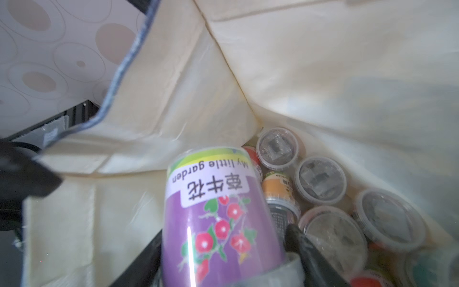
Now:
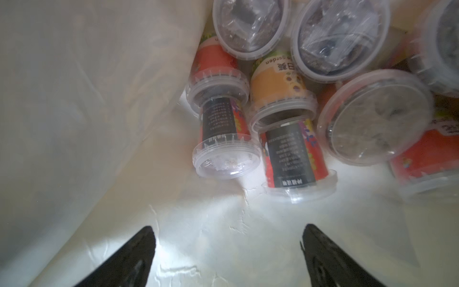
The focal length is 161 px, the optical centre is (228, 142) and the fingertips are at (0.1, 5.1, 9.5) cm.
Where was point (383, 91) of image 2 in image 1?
[338, 219]
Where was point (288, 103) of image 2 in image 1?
[284, 202]
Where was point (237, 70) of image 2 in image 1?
[260, 168]
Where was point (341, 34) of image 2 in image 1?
[322, 180]
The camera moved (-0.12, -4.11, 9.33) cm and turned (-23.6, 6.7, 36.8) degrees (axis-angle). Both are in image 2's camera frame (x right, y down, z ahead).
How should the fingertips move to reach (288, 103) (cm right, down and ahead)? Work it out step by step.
Match in image 1: (284, 202)
Lens distortion: small, but non-square pixels can throw off triangulation
Depth by eye ~ 14.0 cm
Right of the camera ~ 5.3 cm
Down from the camera ~ -3.2 cm
Offset = (right, down, depth) - fingertips = (5.3, -3.2, 14.0) - (0.1, 5.1, 9.5) = (5.2, -8.3, 4.5) cm
Is that point where the fingertips would close? no
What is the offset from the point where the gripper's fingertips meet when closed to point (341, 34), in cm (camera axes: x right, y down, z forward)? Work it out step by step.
Match in image 1: (322, 180)
Lens distortion: small, but non-square pixels can throw off triangulation
Depth by eye ~ 13.9 cm
Right of the camera ~ 9.8 cm
Down from the camera ~ -8.8 cm
Offset = (right, down, depth) - fingertips = (9.8, -8.8, 13.9) - (0.1, 5.1, 9.5) = (9.7, -13.9, 4.4) cm
Is that point where the fingertips would close? no
